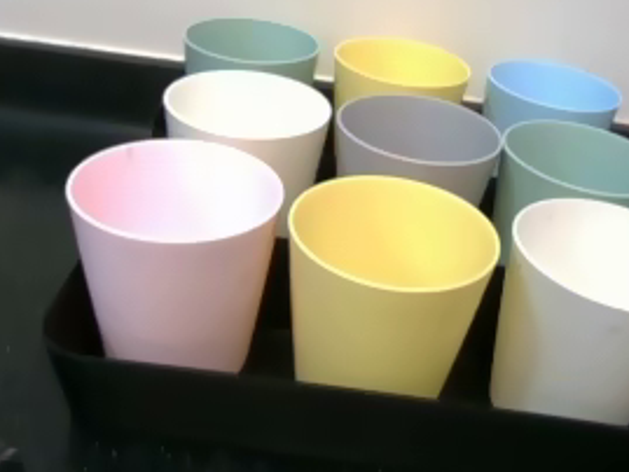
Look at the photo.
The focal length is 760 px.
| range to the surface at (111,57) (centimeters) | 52.2 |
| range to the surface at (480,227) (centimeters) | 29.1 |
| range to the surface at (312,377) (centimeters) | 29.8 |
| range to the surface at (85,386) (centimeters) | 27.8 |
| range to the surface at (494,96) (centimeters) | 44.1 |
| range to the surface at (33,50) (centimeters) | 52.3 |
